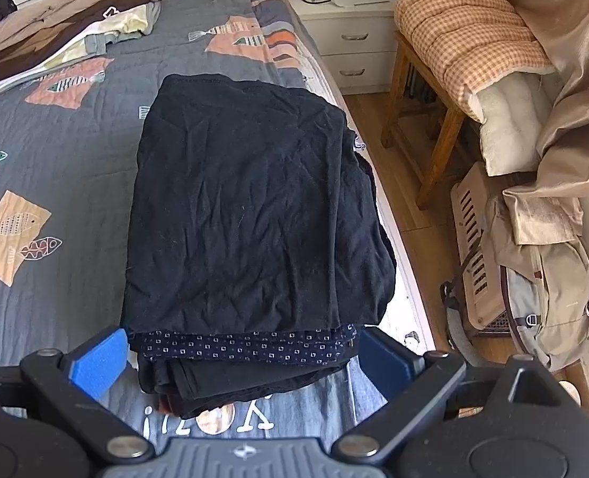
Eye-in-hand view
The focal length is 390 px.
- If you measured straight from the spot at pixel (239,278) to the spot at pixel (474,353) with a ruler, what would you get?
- Around 93.1 centimeters, point to point.
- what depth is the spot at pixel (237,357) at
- 42.3 centimeters.
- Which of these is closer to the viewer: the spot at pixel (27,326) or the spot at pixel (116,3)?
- It looks like the spot at pixel (27,326) is nearer.
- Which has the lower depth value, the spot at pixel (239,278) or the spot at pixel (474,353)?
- Pretty sure it's the spot at pixel (239,278).
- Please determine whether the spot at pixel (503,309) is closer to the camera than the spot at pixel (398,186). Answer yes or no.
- yes
